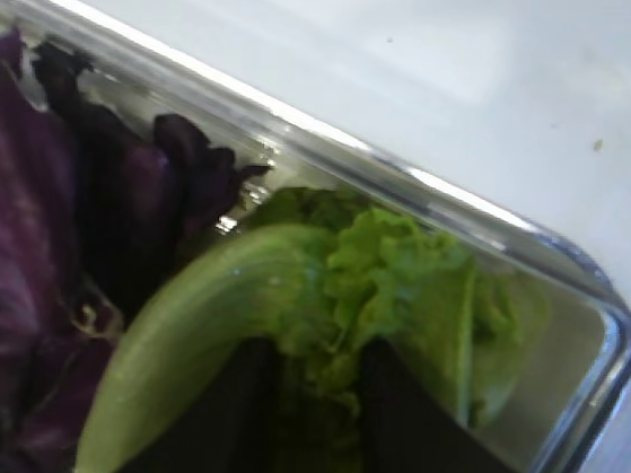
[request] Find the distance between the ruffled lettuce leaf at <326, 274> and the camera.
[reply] 11.1 cm.
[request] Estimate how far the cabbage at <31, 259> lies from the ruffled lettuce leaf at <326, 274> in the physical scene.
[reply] 5.5 cm.
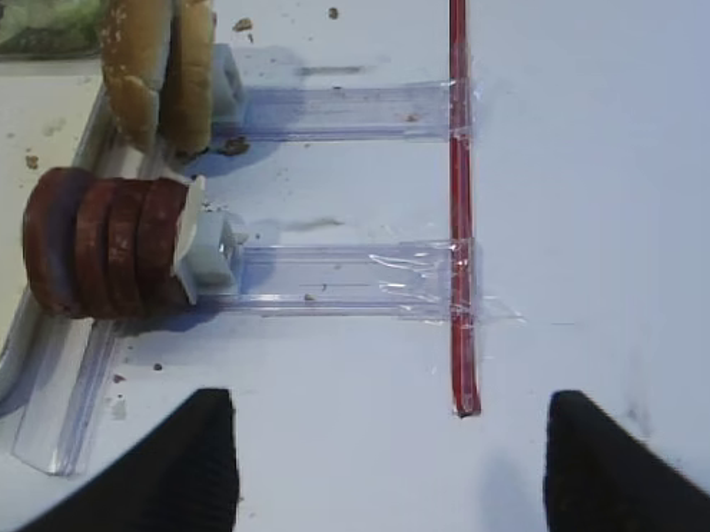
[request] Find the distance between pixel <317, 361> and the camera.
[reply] 31.5 cm.
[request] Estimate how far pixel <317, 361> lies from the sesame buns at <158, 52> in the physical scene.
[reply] 15.1 cm.
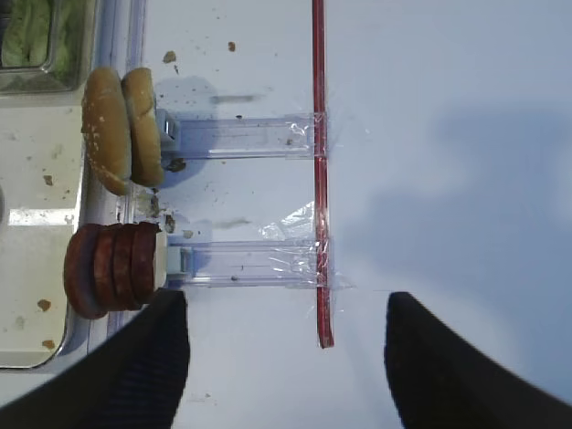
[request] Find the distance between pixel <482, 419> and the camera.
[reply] 6.6 cm.
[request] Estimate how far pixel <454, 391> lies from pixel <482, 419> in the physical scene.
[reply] 1.1 cm.
